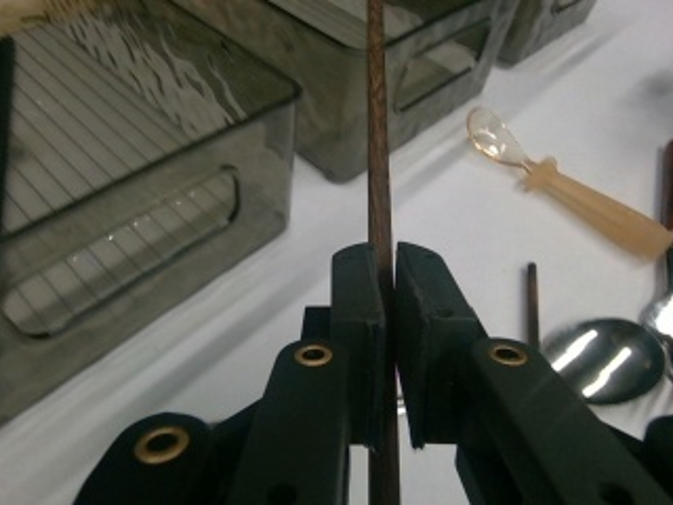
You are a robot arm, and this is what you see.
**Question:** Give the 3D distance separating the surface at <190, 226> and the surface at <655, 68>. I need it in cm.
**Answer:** Somewhere around 39.5cm.

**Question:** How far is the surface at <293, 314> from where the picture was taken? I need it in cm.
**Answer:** Roughly 20.0cm.

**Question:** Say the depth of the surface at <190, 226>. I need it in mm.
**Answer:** The camera is 219mm from the surface at <190, 226>.

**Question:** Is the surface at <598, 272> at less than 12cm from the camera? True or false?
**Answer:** False.

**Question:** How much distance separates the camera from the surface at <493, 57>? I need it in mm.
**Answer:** Close to 290mm.

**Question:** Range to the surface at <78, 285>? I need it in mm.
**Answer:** It's about 193mm away.

